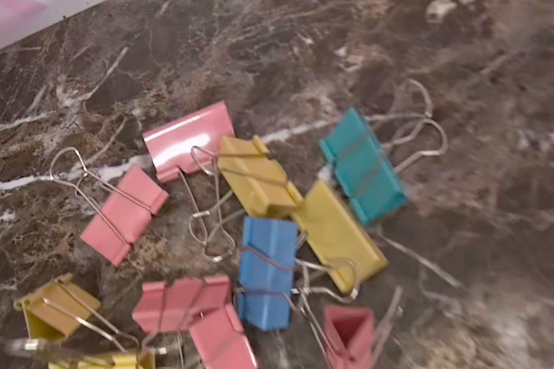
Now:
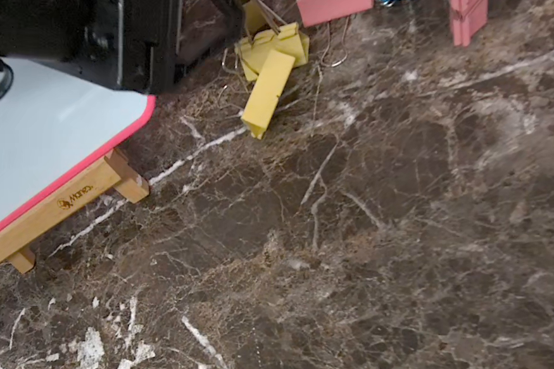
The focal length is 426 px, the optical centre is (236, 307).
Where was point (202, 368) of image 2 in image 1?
out of view
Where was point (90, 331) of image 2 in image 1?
out of view
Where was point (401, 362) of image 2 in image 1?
out of view
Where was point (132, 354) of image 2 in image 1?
out of view
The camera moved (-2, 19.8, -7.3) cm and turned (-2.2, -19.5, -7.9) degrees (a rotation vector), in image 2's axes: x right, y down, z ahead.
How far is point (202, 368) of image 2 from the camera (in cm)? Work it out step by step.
In image 1: out of view, so can't triangulate
Depth ≈ 31.4 cm
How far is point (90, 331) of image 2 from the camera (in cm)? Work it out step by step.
In image 1: out of view, so can't triangulate
Depth ≈ 38.2 cm
